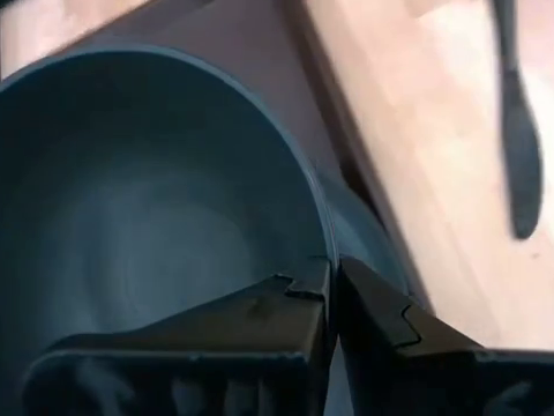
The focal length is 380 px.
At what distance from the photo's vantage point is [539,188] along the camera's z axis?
0.230 m

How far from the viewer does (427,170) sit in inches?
10.12

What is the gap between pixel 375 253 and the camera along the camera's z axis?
0.222 metres

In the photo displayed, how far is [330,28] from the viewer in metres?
0.319

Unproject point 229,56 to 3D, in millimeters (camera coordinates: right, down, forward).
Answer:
(-44, -138, 342)

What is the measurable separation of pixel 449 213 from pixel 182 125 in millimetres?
185

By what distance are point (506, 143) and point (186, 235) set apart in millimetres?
216

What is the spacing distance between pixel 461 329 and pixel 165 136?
0.655 ft

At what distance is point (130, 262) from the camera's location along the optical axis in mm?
161

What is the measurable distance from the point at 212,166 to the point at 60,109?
0.058 metres

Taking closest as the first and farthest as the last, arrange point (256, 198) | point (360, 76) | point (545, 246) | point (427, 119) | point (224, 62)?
point (256, 198) < point (545, 246) < point (427, 119) < point (360, 76) < point (224, 62)

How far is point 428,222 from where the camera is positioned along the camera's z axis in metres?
0.247

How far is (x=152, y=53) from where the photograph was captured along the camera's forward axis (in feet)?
0.391

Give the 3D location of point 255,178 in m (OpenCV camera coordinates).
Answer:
(-0.008, -0.011, 0.140)

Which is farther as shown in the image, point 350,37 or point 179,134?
point 350,37

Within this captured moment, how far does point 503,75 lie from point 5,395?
0.330 m

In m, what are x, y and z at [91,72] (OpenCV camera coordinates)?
(-0.063, -0.046, 0.128)

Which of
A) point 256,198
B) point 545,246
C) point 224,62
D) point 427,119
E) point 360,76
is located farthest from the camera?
point 224,62

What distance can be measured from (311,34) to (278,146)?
0.719 feet

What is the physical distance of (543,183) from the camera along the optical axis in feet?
0.759

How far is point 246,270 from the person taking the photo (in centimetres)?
15.1

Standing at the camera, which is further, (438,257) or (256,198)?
(438,257)

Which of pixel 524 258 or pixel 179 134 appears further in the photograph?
pixel 524 258
